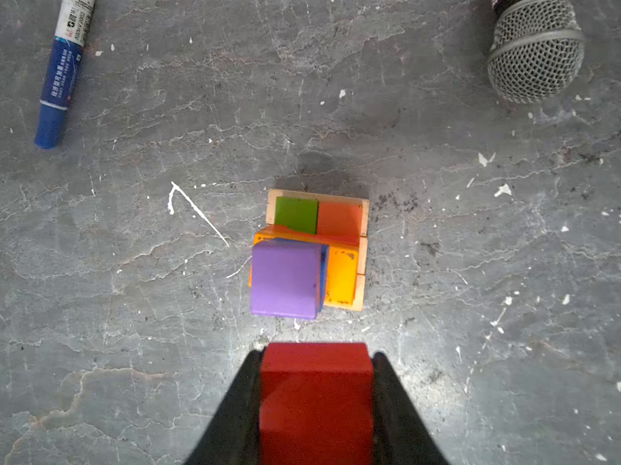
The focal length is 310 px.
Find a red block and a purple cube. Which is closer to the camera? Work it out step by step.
Red block: at (315, 378), depth ≈ 8.2 cm
Purple cube: at (287, 262), depth ≈ 13.6 cm
Compare the depths: 8.2 < 13.6
Closer: red block
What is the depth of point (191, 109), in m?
0.257
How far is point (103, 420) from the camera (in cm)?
26.9
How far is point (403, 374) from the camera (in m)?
0.230
